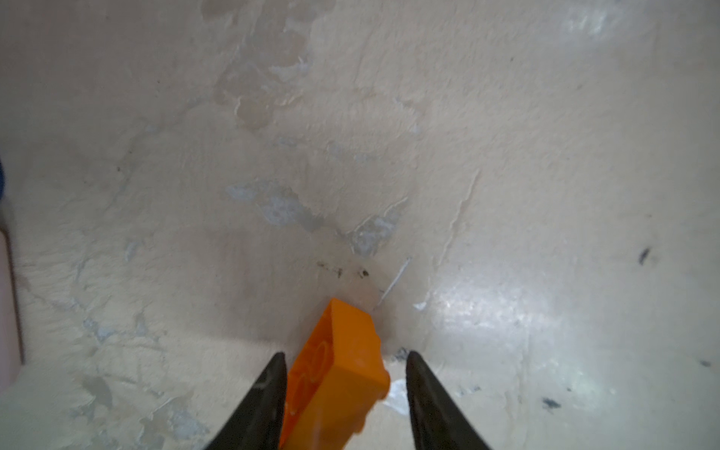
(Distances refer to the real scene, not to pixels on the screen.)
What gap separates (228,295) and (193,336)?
2.8 cm

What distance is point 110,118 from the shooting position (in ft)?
0.319

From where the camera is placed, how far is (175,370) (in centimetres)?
12.1

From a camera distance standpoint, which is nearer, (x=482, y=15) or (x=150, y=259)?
(x=482, y=15)

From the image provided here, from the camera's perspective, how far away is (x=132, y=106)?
9.6 centimetres

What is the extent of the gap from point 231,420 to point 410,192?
0.084m

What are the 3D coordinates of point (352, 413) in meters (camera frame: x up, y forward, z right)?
(-0.052, 0.076, -0.003)

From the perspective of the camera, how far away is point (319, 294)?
0.107m

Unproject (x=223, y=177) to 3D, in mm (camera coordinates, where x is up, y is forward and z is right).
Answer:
(18, 100, -55)

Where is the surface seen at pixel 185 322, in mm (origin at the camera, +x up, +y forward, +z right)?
(-42, 115, -81)

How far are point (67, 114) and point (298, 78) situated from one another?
0.328 feet

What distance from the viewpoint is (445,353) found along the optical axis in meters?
0.109

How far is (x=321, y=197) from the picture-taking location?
0.099m

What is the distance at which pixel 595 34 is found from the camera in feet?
0.272

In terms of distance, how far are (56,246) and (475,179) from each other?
7.34 inches

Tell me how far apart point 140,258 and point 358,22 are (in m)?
0.129

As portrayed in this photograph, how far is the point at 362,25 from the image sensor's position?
0.086 m

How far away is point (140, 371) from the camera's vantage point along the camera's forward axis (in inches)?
4.82

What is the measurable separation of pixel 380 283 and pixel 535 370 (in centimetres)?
7.1

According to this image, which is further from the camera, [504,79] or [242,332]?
[242,332]
